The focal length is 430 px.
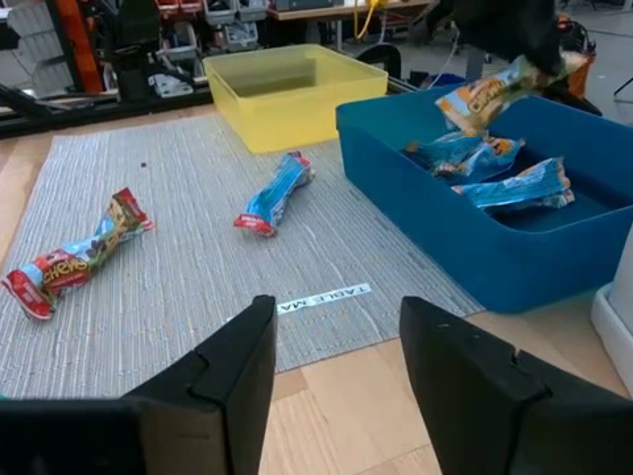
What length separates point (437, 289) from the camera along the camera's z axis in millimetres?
294

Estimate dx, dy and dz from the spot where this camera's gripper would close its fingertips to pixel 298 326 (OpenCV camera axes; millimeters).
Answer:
(-17, 36, 159)

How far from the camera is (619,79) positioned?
3.321 meters

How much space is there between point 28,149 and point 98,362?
442 millimetres

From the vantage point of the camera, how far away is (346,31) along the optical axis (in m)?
2.875

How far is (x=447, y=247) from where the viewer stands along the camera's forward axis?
297 millimetres

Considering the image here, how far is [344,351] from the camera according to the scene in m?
0.251

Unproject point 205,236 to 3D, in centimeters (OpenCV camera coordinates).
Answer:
(-9.4, -0.1, 35.9)

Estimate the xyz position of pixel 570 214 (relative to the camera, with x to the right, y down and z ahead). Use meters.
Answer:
(0.210, -0.019, 0.362)

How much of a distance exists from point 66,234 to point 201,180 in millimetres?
140

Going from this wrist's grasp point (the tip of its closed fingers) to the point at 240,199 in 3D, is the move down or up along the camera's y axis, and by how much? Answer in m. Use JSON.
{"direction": "up", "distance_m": 0.055}

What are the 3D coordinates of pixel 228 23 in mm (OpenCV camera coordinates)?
(-432, -1052, 2087)

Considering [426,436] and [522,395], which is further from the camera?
[426,436]

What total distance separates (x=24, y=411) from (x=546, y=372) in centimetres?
6.9

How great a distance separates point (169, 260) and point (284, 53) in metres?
0.469

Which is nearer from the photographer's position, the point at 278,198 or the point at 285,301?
the point at 285,301

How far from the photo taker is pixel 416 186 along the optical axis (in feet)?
1.025

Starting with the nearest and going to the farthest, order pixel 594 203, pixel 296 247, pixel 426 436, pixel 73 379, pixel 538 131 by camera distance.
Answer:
pixel 426 436, pixel 73 379, pixel 296 247, pixel 594 203, pixel 538 131

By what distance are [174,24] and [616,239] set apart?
2381 mm

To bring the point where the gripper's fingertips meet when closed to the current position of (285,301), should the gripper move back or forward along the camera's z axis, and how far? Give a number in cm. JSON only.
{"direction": "forward", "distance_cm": 17.9}

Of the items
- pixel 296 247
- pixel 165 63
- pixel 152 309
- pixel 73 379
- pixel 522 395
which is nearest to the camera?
pixel 522 395

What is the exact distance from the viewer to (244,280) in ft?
1.015

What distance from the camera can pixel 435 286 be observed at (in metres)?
0.295

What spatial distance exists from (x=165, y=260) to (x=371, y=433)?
207mm

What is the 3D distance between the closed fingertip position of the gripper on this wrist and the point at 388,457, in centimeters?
12.4

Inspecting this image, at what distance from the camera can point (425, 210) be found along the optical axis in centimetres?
31.1

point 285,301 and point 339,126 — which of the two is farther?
point 339,126
